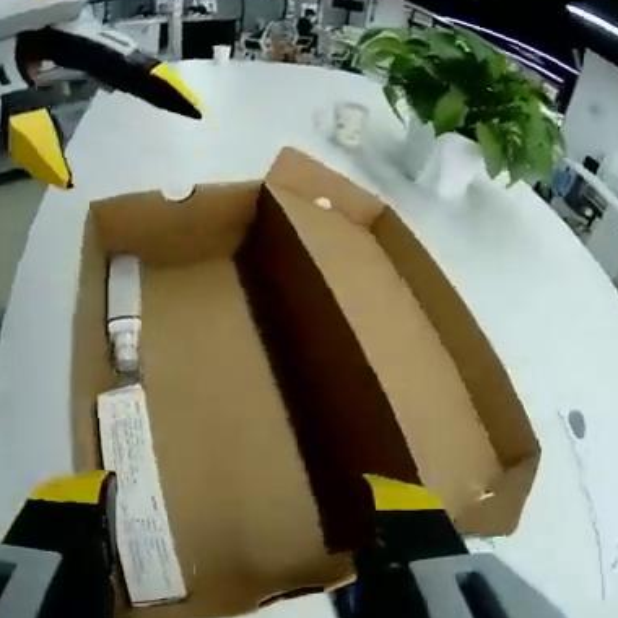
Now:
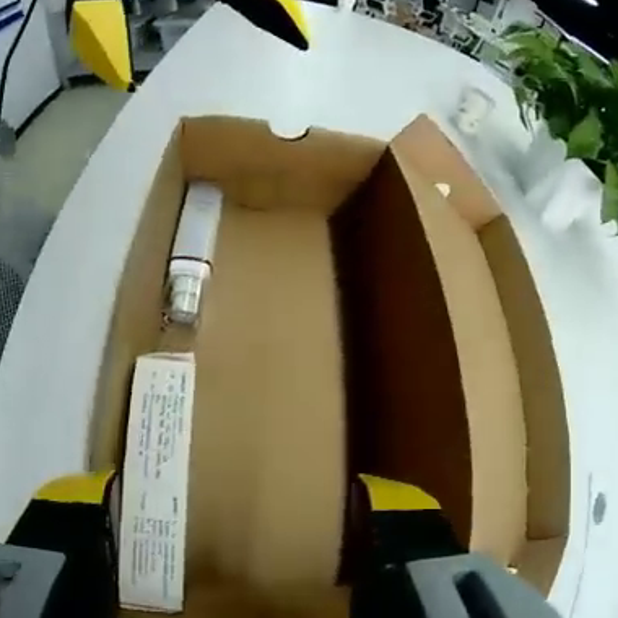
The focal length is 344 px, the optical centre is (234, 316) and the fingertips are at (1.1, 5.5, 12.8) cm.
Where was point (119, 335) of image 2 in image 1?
[80, 394]
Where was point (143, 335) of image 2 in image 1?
[100, 388]
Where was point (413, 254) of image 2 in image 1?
[304, 270]
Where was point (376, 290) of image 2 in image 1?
[283, 304]
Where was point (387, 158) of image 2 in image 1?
[265, 194]
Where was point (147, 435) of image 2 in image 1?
[118, 453]
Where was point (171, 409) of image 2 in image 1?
[133, 429]
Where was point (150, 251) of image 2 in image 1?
[89, 315]
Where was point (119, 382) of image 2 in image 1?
[88, 428]
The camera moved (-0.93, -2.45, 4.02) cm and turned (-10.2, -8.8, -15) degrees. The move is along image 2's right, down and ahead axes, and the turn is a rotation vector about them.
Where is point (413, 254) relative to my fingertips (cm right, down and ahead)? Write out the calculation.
Same point in image 1: (304, 270)
Lens distortion: too large to triangulate
Depth ≈ 18.0 cm
Right of the camera ≈ 10.5 cm
Down from the camera ≈ -3.6 cm
From the fingertips = (right, down, depth) - fingertips = (10.5, -3.6, 18.0) - (1.1, 5.5, 12.8) = (9.4, -9.1, 5.2) cm
Would the fingertips close on that exact spot? no
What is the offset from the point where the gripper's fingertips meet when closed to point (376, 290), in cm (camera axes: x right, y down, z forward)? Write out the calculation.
Same point in image 1: (283, 304)
Lens distortion: small
Corrected for the turn = (283, 304) rotated by (10.2, 8.8, 15) degrees = (349, 262)
Parallax in y = 262 - 290 = -28 px
Pixels from centre = 262 - 316 = -54 px
Depth = (focal length · move down - pixels from centre · move ahead) / parallax = (344 · (-2.45) - (-54) · 4.02) / (-28) = (-842.8 - (-217.08)) / (-28) = -625.72 / (-28) = 22.3 cm
Right of the camera ≈ 9.8 cm
Down from the camera ≈ -1.8 cm
From the fingertips = (right, down, depth) - fingertips = (9.8, -1.8, 22.3) - (1.1, 5.5, 12.8) = (8.7, -7.3, 9.5) cm
Would the fingertips close on that exact spot? no
